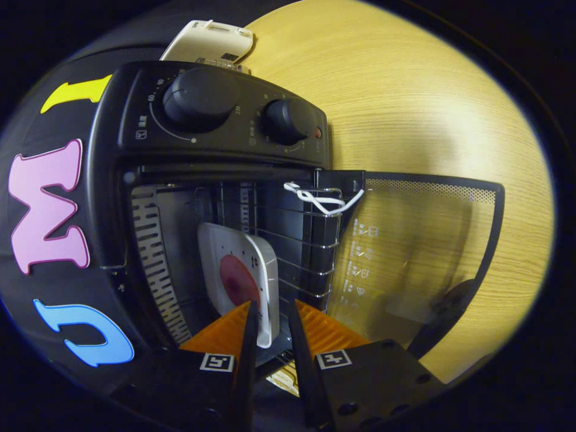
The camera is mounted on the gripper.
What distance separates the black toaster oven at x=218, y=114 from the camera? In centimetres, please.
7.4 cm.

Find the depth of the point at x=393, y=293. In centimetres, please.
16.9 cm.

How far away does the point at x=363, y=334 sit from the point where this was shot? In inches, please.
7.6 in.

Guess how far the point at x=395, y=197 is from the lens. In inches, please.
6.3 in.

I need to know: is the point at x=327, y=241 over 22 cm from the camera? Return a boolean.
False

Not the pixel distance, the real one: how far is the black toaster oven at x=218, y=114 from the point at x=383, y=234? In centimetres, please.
17.1 cm.

